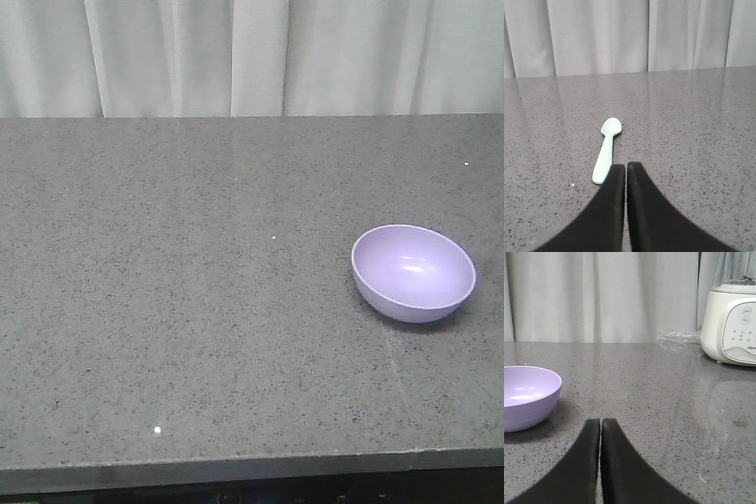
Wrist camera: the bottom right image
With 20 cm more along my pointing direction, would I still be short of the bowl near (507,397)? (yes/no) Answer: Yes.
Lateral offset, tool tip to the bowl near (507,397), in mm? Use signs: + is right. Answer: -137
